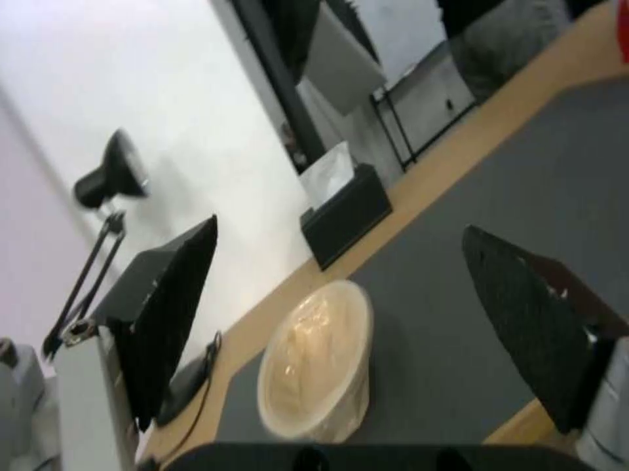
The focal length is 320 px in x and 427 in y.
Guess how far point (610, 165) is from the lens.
0.376 m

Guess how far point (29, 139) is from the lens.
0.770 m

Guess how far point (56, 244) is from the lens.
0.820 m

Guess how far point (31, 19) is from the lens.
0.733 m

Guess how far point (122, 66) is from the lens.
0.768 m

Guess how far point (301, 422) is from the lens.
0.291 m

